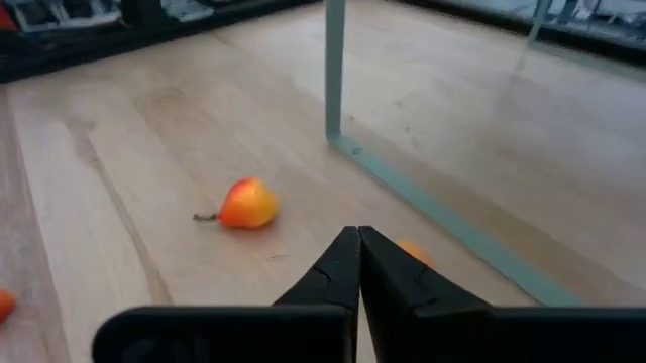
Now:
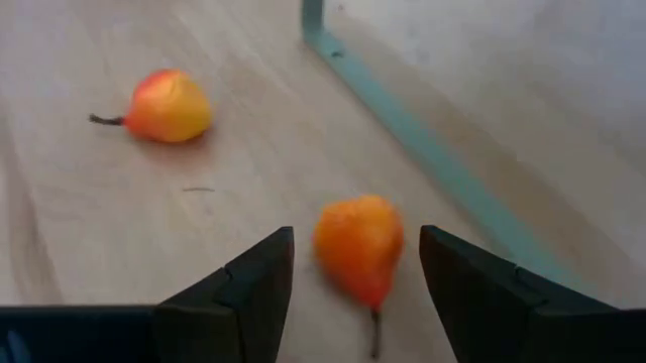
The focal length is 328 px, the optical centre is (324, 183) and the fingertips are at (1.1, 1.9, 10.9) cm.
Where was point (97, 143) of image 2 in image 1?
[200, 234]
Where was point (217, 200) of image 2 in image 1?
[292, 262]
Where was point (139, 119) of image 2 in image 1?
[231, 214]
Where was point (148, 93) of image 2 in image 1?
[238, 195]
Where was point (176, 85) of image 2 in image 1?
[258, 188]
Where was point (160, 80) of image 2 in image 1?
[246, 186]
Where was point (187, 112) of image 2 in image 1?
[265, 205]
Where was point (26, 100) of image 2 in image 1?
[145, 209]
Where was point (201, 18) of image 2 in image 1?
[253, 138]
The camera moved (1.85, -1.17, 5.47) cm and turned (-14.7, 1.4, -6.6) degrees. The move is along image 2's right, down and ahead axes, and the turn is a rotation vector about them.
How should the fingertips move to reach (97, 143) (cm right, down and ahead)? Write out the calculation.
In image 1: (200, 234)
Lens distortion: small
Without the rotation = (200, 234) rotated by (14.7, -1.4, 6.6) degrees = (191, 134)
Disparity in x = 191 - 97 = 94 px
Pixels from centre = 191 - 324 = -133 px
Depth = (focal length * move right - pixels from centre * move ahead) / disparity = (328 * 1.85 - (-133) * 5.47) / 94 = (606.8 - (-727.51)) / 94 = 1334.31 / 94 = 14.2 cm
Right of the camera = (x - centre x) * depth / focal length = (97 - 324) * 14.2 / 328 = -9.8 cm
Down from the camera = (y - centre y) * depth / focal length = (143 - 183) * 14.2 / 328 = -1.7 cm
Offset = (right, down, depth) - fingertips = (-9.8, -1.7, 14.2) - (1.1, 1.9, 10.9) = (-10.9, -3.6, 3.3) cm
Between the fingers? no
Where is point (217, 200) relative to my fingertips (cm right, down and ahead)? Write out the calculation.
In image 1: (292, 262)
Lens distortion: small
Without the rotation = (292, 262) rotated by (14.7, -1.4, 6.6) degrees = (281, 172)
Disparity in x = 281 - 217 = 64 px
Pixels from centre = 281 - 324 = -43 px
Depth = (focal length * move right - pixels from centre * move ahead) / disparity = (328 * 1.85 - (-43) * 5.47) / 64 = (606.8 - (-235.21)) / 64 = 842.01 / 64 = 13.2 cm
Right of the camera = (x - centre x) * depth / focal length = (217 - 324) * 13.2 / 328 = -4.3 cm
Down from the camera = (y - centre y) * depth / focal length = (200 - 183) * 13.2 / 328 = 0.7 cm
Offset = (right, down, depth) - fingertips = (-4.3, 0.7, 13.2) - (1.1, 1.9, 10.9) = (-5.4, -1.2, 2.3) cm
Between the fingers? no
